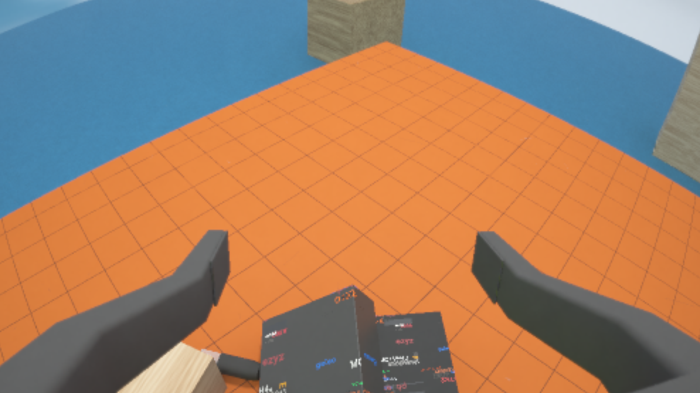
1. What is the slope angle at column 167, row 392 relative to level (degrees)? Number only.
0
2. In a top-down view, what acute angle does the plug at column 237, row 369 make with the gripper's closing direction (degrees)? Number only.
11
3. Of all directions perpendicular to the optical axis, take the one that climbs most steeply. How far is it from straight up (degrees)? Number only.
43
